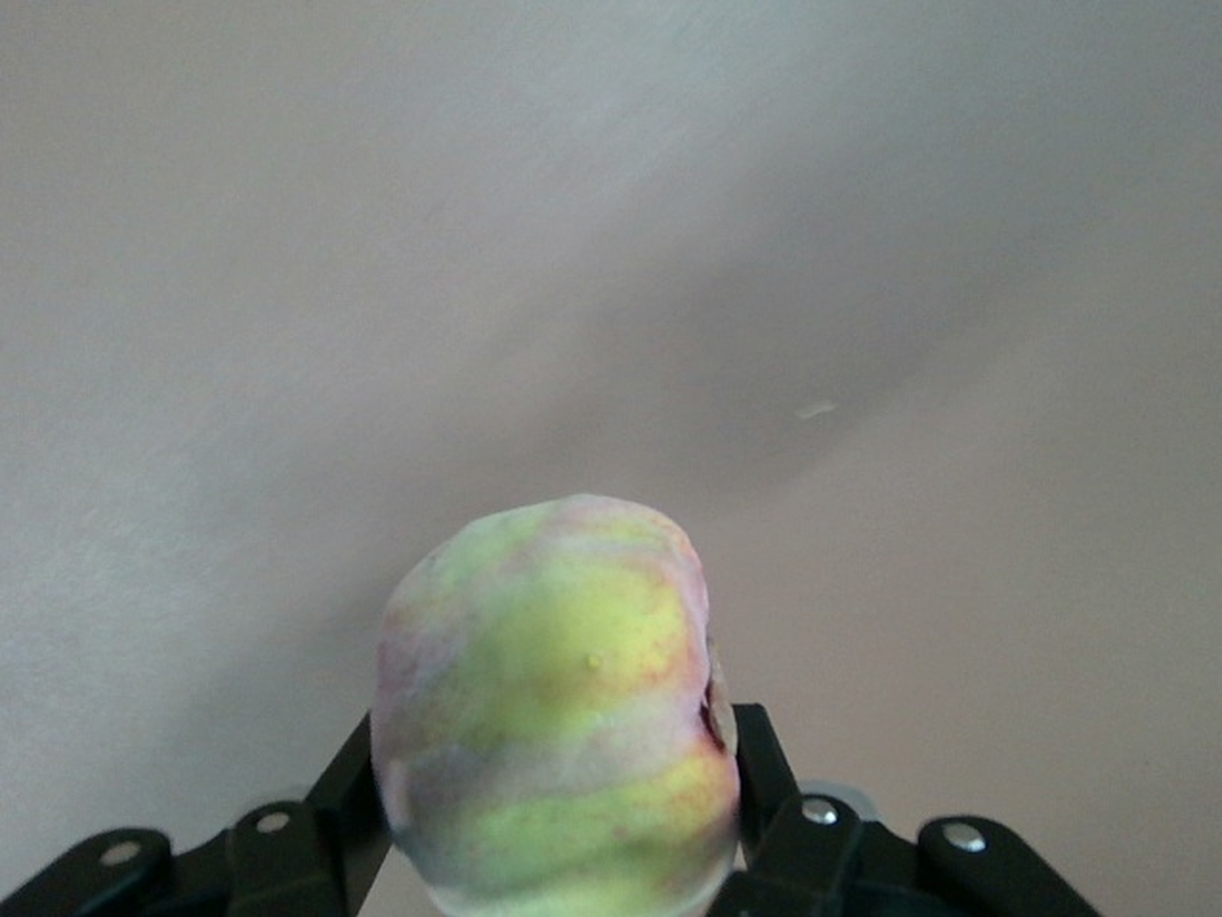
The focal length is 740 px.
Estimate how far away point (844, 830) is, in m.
0.105
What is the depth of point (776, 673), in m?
0.302
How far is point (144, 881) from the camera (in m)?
0.099
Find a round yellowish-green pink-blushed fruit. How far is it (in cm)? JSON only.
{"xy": [558, 774], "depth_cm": 10.2}
